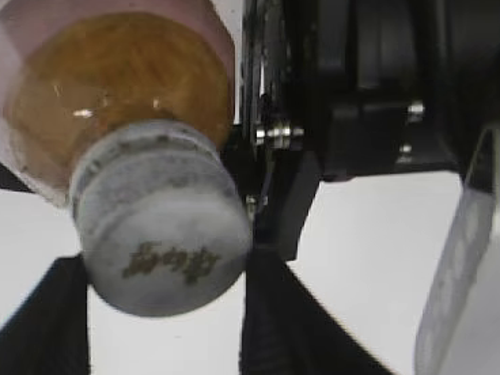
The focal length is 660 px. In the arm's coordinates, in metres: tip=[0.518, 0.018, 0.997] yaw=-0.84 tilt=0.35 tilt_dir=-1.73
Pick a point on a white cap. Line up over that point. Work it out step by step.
White cap: at (155, 207)
Where the gripper would land: (169, 309)
Offset right in the image ≈ -0.001 m
Offset up in the image ≈ 0.021 m
Image right, in the arm's axes = (cos(yaw), sin(yaw)) = (cos(-0.84), sin(-0.84)) = (0.667, -0.745)
Image up, in the arm's axes = (-sin(yaw), cos(yaw)) = (0.745, 0.667)
Move = offset right × image right + offset up × image up = -0.001 × (0.667, -0.745) + 0.021 × (0.745, 0.667) = (0.015, 0.015) m
New position = tip + move = (0.518, 0.018) + (0.015, 0.015) = (0.533, 0.033) m
Length of the move = √(0.015² + 0.015²) = 0.021 m
Already lined up (within 0.02 m)? 0.021 ≥ 0.02, so no
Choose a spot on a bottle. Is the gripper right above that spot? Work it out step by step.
Bottle: at (105, 68)
Where the gripper would land: (169, 309)
Offset right in the image ≈ -0.003 m
Offset up in the image ≈ 0.025 m
Image right, in the arm's axes = (cos(yaw), sin(yaw)) = (cos(-0.84), sin(-0.84)) = (0.667, -0.745)
Image up, in the arm's axes = (-sin(yaw), cos(yaw)) = (0.745, 0.667)
Move = offset right × image right + offset up × image up = -0.003 × (0.667, -0.745) + 0.025 × (0.745, 0.667) = (0.017, 0.019) m
New position = tip + move = (0.518, 0.018) + (0.017, 0.019) = (0.535, 0.037) m
Length of the move = √(0.017² + 0.019²) = 0.025 m
Lined up (within 0.02 m)? 0.025 ≥ 0.02, so no
